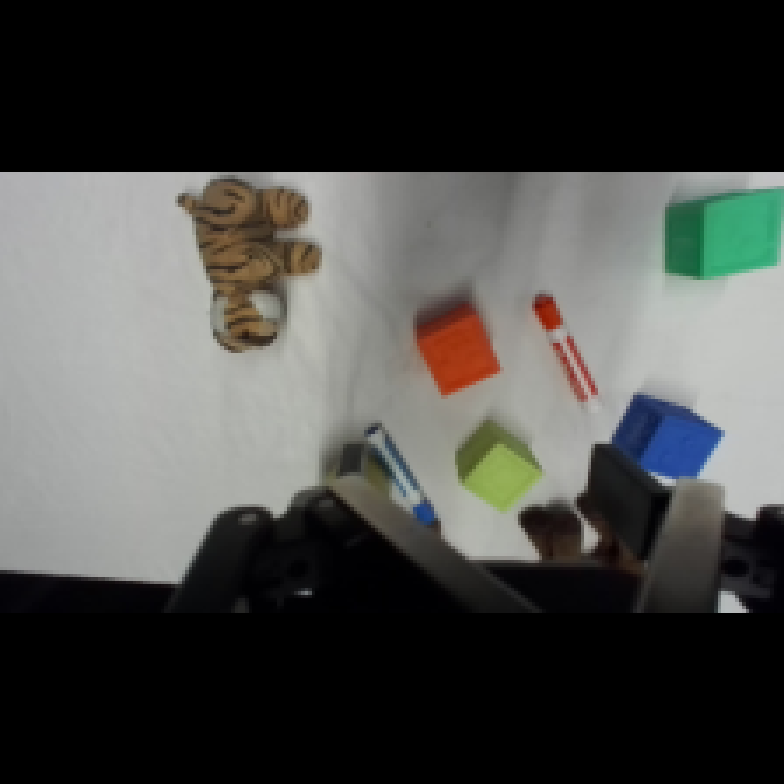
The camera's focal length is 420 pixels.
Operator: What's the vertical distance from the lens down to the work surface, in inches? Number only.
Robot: 15.7
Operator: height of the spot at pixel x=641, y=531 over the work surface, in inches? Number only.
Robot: 11.8
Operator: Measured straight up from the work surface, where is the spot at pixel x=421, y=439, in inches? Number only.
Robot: 0.0
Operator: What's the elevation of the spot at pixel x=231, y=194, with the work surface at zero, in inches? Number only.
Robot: 2.9
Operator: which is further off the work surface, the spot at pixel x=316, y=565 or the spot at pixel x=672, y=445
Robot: spot at pixel x=316, y=565
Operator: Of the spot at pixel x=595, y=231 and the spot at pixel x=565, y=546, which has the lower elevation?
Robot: spot at pixel x=595, y=231
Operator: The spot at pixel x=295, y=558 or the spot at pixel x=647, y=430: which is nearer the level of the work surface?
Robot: spot at pixel x=647, y=430
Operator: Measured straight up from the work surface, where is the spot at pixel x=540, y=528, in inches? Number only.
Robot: 1.0
